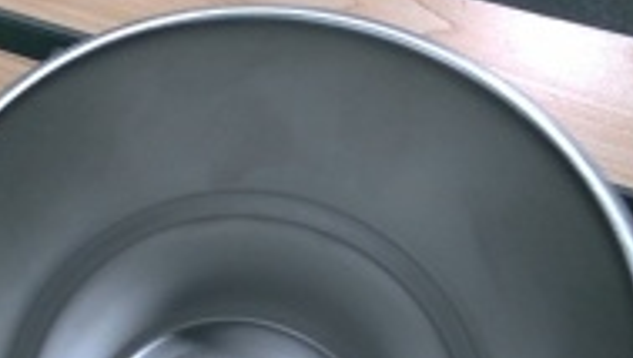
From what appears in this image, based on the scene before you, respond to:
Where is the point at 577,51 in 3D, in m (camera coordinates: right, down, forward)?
(0.089, -0.044, 0.282)

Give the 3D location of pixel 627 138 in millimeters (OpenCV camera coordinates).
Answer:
(98, -12, 263)

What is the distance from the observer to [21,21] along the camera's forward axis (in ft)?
0.41

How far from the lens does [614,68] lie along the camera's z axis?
0.918 ft

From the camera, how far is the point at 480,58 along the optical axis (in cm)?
27.7

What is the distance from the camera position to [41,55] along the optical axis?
0.13 meters

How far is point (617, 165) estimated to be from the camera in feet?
0.84

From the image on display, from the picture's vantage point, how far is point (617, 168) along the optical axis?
0.26m

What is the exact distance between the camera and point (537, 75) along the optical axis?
27.5 cm

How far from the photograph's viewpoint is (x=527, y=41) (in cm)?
28.3

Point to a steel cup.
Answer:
(269,322)
